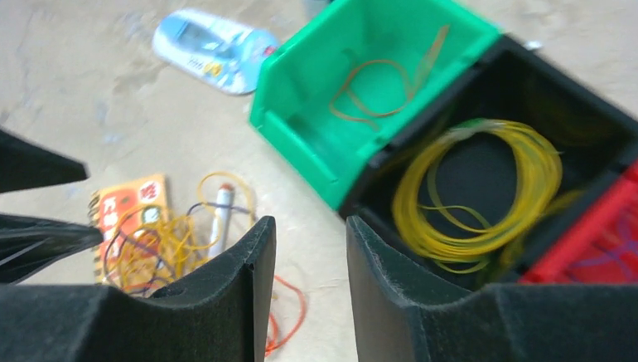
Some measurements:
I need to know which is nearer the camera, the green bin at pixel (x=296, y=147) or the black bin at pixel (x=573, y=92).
the black bin

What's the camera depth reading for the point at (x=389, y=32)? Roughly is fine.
35cm

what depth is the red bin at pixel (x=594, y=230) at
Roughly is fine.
21cm

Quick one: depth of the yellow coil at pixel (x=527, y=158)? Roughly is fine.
30cm

